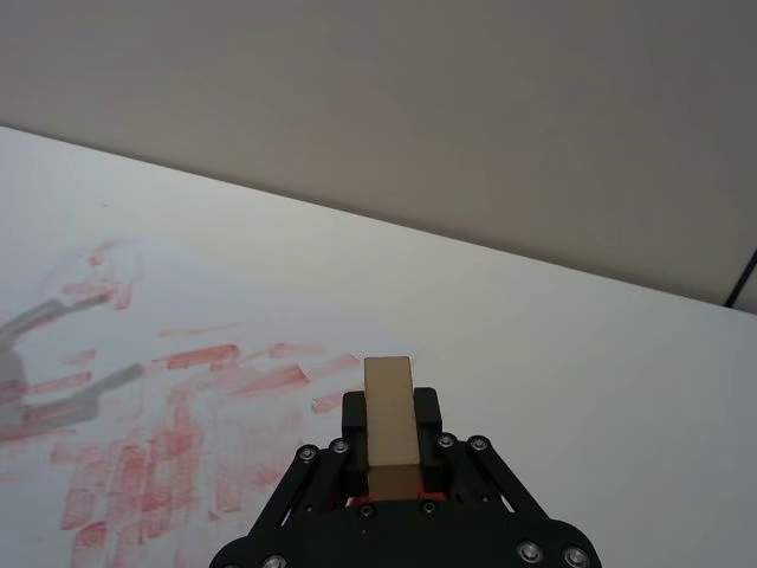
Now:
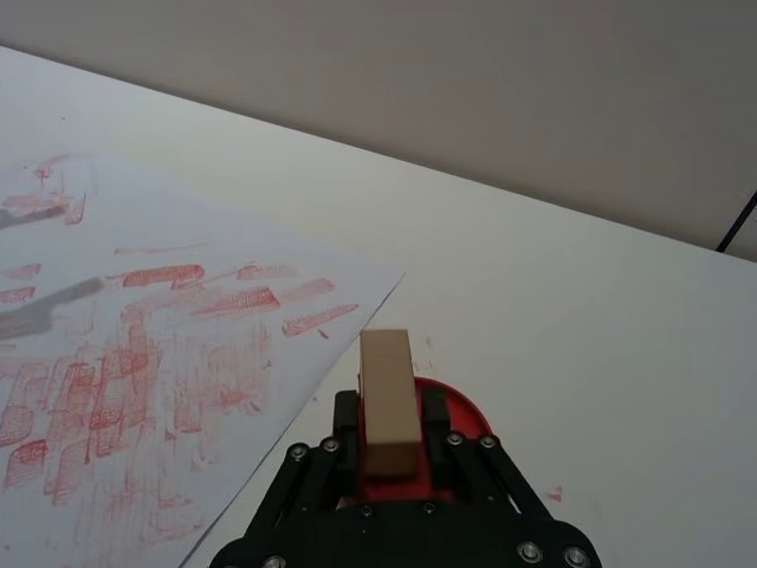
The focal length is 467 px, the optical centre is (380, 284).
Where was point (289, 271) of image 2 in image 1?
[316, 348]
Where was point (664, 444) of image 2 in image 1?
[680, 514]
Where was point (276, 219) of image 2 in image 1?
[303, 296]
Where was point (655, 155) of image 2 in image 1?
[659, 219]
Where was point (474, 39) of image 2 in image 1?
[479, 121]
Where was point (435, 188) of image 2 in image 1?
[450, 257]
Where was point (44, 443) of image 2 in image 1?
[103, 525]
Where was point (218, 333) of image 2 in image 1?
[253, 412]
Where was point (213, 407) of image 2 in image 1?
[251, 486]
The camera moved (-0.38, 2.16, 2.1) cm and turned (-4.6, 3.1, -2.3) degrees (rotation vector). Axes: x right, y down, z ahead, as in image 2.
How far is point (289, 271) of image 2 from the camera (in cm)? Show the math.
In image 1: (316, 348)
Lens distortion: small
Corrected for the turn = (316, 348) rotated by (4.6, -3.1, 2.3) degrees = (289, 307)
Parallax in y = 307 - 271 = 36 px
Pixels from centre = 307 - 284 = 23 px
Depth = (focal length * move down - pixels from centre * move ahead) / parallax = (467 * 2.16 - 23 * 2.1) / 36 = (1008.72 - 48.3) / 36 = 960.42 / 36 = 26.7 cm
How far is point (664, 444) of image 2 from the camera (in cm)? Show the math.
In image 1: (680, 514)
Lens distortion: small
Corrected for the turn = (680, 514) rotated by (4.6, -3.1, 2.3) degrees = (628, 473)
Parallax in x = 628 - 664 = -36 px
Pixels from centre = 628 - 380 = 248 px
Depth = (focal length * move right - pixels from centre * move ahead) / parallax = (467 * (-0.38) - 248 * 2.1) / (-36) = (-177.46 - 520.8) / (-36) = -698.26 / (-36) = 19.4 cm
